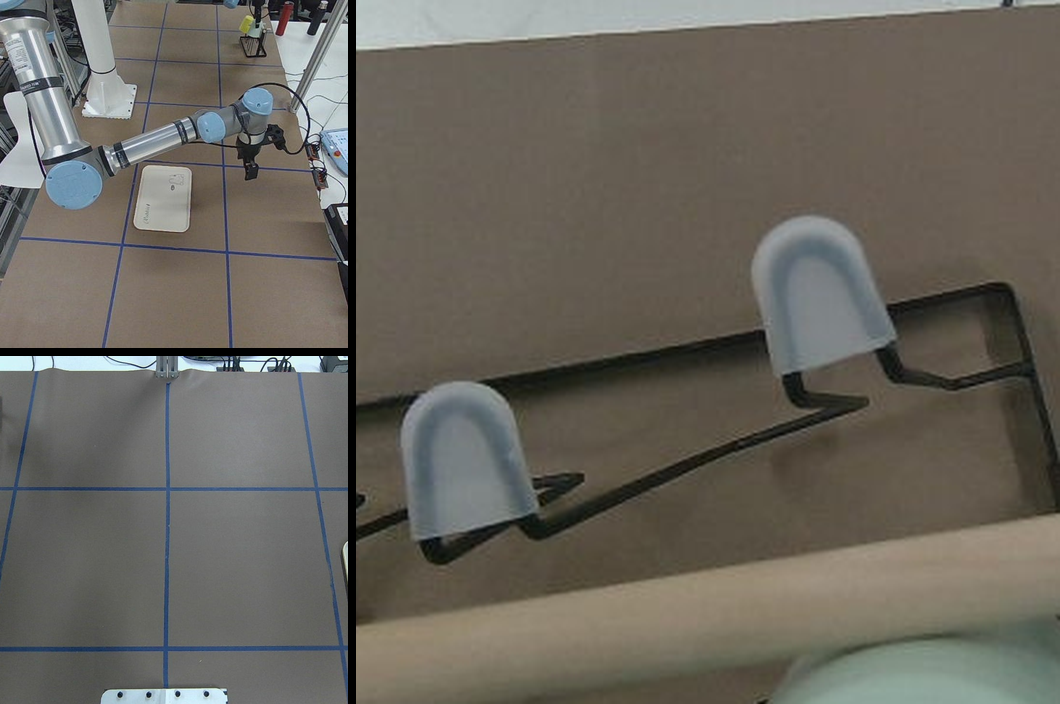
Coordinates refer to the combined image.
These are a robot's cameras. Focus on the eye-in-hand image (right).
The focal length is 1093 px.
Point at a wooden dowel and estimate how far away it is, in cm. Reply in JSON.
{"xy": [681, 622], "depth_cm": 15.4}
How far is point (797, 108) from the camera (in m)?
0.351
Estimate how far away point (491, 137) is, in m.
0.358
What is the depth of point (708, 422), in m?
0.337
